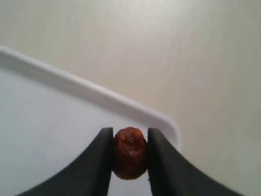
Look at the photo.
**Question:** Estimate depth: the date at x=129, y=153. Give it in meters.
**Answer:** ~0.103 meters

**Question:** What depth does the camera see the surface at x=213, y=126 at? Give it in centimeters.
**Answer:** ~30.9 centimeters

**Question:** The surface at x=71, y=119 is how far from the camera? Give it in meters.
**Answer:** ~0.235 meters

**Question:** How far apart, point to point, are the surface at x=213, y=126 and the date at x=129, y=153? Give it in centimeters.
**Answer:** ~24.4 centimeters

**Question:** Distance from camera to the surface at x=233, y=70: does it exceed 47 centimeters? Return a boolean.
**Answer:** false

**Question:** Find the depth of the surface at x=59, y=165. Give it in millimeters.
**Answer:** ~216 millimeters

